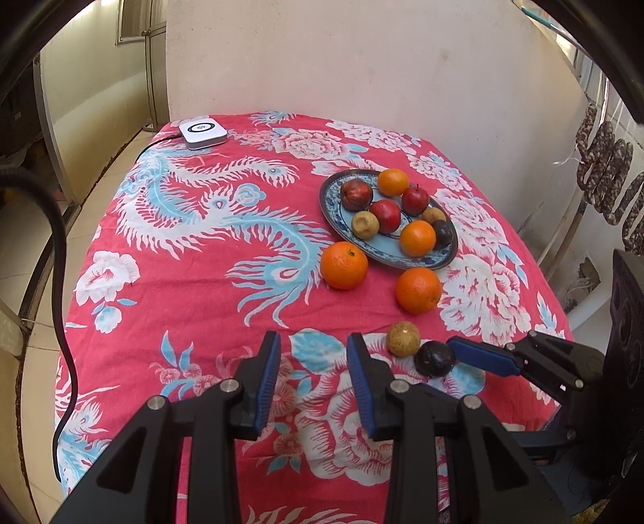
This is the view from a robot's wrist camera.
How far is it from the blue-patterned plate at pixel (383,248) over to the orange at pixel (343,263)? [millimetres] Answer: 65 millimetres
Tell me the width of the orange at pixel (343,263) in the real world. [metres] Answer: 0.03 metres
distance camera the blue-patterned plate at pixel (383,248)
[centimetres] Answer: 21 centimetres
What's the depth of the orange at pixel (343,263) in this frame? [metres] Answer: 0.16 metres
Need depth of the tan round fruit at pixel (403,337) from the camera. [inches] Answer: 6 inches
